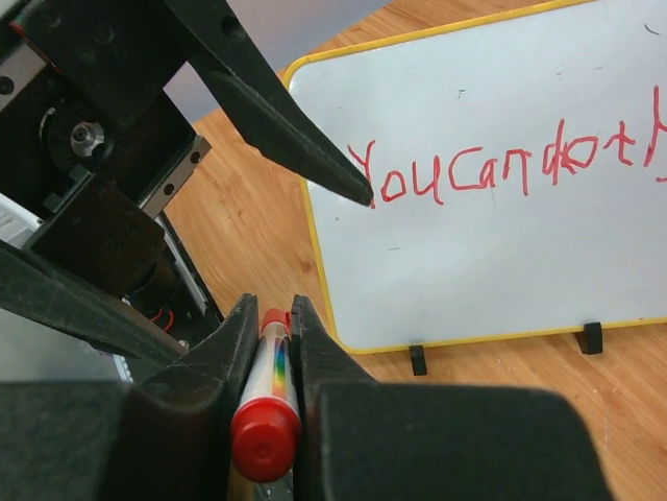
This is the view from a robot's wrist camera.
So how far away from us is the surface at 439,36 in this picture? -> Around 13.3 inches
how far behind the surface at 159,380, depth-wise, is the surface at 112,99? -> Around 3.0 inches
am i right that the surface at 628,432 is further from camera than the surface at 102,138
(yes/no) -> Yes
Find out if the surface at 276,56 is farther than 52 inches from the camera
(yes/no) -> No
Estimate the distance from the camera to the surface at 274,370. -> Around 3.6 inches
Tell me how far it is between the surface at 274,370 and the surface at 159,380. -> Around 0.9 inches
